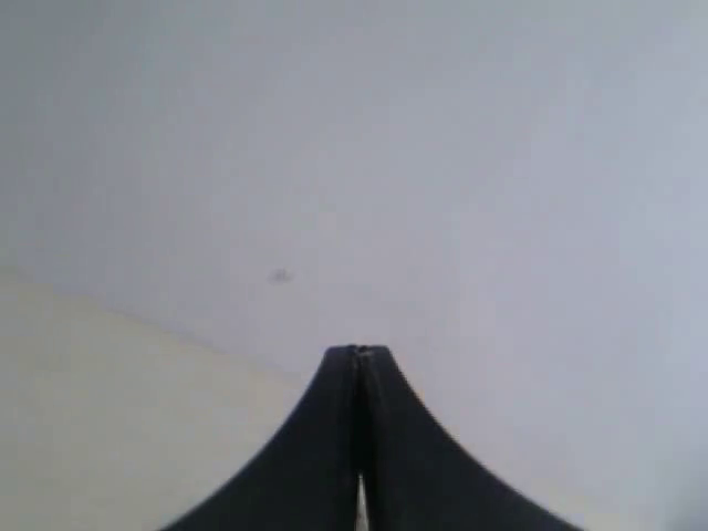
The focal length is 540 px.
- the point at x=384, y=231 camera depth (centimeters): 54.4
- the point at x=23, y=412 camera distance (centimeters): 42.5
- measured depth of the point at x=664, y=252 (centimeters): 55.7
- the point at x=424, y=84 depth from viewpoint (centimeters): 50.2
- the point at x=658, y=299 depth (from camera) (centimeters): 57.2
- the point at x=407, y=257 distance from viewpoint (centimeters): 55.2
